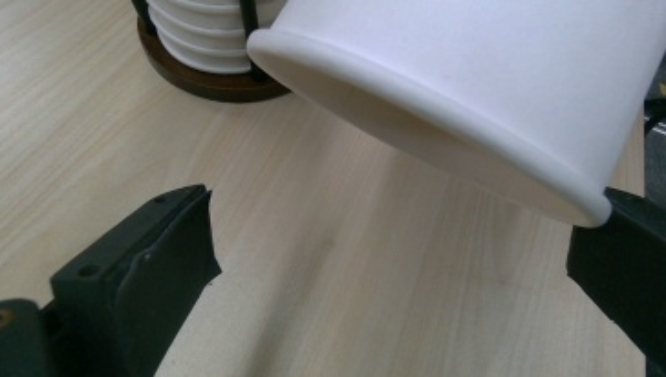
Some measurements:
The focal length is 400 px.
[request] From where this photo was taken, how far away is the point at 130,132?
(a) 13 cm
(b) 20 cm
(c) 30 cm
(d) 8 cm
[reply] (b) 20 cm
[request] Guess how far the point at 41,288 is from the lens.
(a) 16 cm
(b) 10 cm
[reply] (a) 16 cm
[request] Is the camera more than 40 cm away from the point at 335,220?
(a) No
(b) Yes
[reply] (a) No
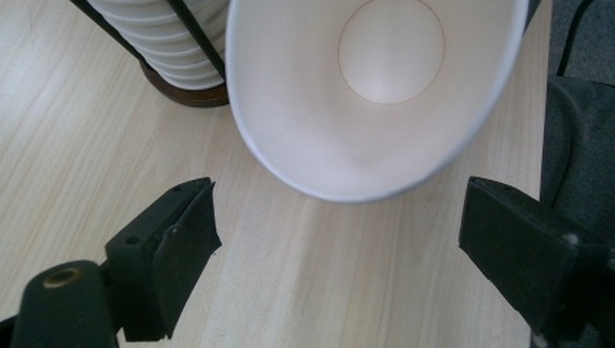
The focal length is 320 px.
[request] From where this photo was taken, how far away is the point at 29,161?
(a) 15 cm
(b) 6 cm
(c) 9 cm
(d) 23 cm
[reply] (d) 23 cm
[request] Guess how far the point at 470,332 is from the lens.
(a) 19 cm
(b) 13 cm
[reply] (a) 19 cm
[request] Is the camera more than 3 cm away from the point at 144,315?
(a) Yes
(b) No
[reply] (a) Yes
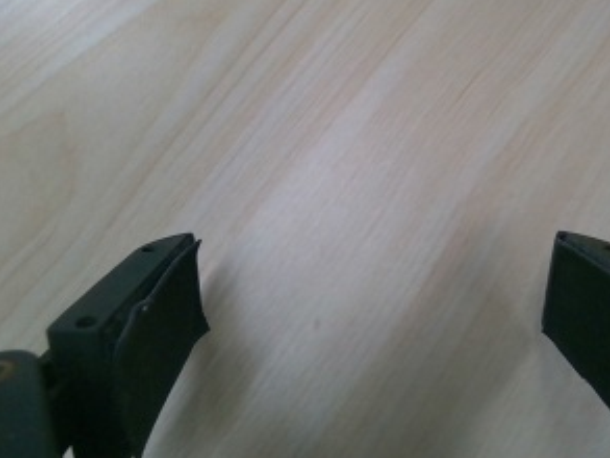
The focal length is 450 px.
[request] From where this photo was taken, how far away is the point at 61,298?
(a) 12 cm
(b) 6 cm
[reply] (a) 12 cm
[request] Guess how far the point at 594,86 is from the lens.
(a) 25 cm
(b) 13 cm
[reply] (b) 13 cm
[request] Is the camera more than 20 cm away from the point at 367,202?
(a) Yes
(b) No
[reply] (b) No
